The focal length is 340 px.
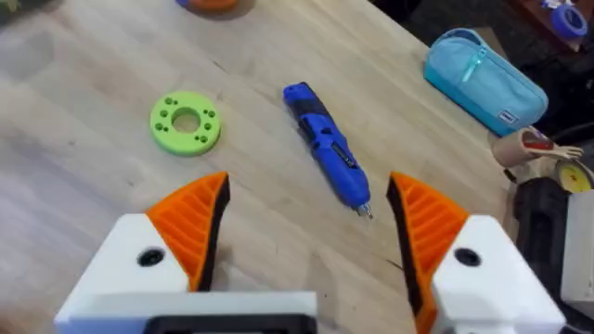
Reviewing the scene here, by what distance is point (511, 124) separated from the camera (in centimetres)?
62.8

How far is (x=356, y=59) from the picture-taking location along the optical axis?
588mm

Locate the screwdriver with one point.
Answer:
(327, 147)

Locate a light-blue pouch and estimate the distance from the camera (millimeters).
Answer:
[484,79], 604 millimeters

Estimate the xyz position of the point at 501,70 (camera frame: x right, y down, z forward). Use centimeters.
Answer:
(34.9, -16.1, 59.0)

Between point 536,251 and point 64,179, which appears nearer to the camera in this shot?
point 64,179

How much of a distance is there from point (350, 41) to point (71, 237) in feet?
1.65

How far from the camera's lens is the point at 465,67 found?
0.60 meters

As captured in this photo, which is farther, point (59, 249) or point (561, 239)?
point (561, 239)

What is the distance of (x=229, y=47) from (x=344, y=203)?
0.969ft

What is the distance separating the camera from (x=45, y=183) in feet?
1.32

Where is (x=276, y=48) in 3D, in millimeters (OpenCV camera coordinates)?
(-40, -181, 541)

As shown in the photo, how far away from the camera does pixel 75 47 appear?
17.46 inches

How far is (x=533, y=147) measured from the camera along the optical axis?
0.60 meters

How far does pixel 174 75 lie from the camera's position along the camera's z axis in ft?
1.57

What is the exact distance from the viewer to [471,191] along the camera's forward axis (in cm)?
60.9

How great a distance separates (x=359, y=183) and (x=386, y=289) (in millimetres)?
174

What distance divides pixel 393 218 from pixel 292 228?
0.17m

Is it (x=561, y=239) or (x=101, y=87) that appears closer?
(x=101, y=87)
